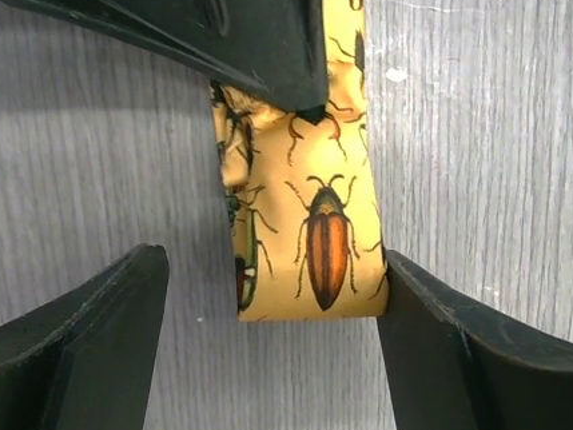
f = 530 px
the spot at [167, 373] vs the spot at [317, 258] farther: spot at [167, 373]
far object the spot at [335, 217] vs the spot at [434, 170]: spot at [434, 170]
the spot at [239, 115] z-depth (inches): 5.3
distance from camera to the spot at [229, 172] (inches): 5.3
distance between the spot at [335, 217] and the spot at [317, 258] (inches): 0.4
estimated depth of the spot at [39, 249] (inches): 6.2
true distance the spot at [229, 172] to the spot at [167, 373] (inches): 2.9
